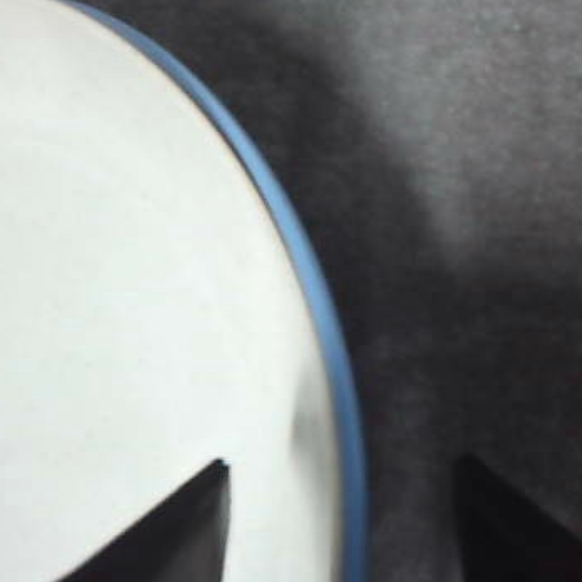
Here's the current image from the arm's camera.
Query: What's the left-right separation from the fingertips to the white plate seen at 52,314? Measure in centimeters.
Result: left 6
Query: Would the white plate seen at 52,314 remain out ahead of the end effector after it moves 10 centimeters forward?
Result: no
